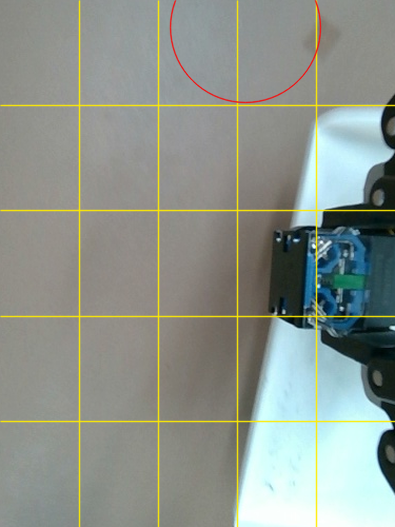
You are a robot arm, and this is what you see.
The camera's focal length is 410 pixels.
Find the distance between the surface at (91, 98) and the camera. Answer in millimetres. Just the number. 349
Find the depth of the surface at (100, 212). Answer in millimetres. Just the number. 366
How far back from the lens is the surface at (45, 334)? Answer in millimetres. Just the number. 384
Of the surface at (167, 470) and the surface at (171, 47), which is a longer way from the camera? surface at (167, 470)
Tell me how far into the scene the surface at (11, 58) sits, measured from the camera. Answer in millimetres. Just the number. 341
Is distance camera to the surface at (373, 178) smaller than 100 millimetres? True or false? False.
